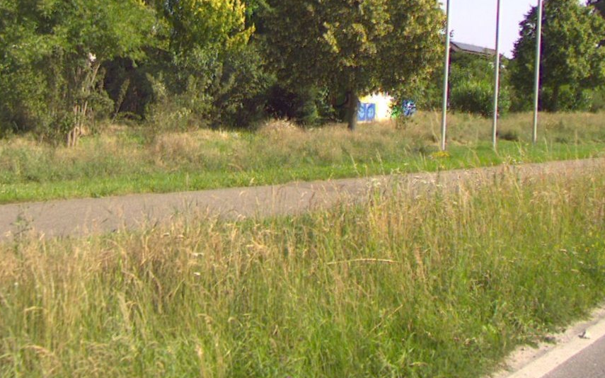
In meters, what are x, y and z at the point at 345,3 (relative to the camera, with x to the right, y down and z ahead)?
(1.39, -5.73, 22.94)

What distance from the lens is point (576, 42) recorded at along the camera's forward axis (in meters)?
41.7

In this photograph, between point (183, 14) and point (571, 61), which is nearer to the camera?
point (183, 14)

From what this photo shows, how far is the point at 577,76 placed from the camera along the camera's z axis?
4214 cm

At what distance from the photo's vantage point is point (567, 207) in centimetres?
721

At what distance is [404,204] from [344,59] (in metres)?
13.2

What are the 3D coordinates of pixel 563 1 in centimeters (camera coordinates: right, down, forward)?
(1445, -1034, 4304)

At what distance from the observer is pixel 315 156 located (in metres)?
14.4

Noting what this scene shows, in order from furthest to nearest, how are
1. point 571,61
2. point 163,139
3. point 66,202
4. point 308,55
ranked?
1. point 571,61
2. point 308,55
3. point 163,139
4. point 66,202

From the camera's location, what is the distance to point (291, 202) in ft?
30.1

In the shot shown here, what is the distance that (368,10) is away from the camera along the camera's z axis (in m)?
19.4

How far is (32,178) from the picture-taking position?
9.52m

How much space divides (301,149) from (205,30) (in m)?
10.9

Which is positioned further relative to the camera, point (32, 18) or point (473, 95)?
point (473, 95)

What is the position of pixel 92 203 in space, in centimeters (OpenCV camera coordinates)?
(-246, 20, 812)

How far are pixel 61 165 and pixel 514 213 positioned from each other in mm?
6354

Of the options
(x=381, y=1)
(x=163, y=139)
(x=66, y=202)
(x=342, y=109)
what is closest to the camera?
(x=66, y=202)

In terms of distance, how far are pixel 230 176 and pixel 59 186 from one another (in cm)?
300

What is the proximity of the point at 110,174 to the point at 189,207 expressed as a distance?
274 centimetres

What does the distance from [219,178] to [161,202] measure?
239 cm

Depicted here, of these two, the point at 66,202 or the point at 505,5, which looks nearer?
the point at 66,202

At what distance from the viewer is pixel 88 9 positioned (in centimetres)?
1331

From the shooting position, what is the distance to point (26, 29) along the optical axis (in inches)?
498
